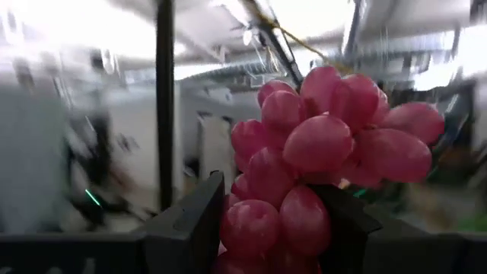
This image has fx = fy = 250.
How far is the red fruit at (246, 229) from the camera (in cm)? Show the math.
Physical size: about 1.8 cm
Endpoints: (220, 229), (278, 229)
Size in pixels = 278 - 220 = 58 px
Distance = focal length * physical size / size in pixels = 250 * 1.8 / 58 = 7.8 cm
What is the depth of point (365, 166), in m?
0.09
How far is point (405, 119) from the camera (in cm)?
9.0
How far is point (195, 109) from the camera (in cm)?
470.6
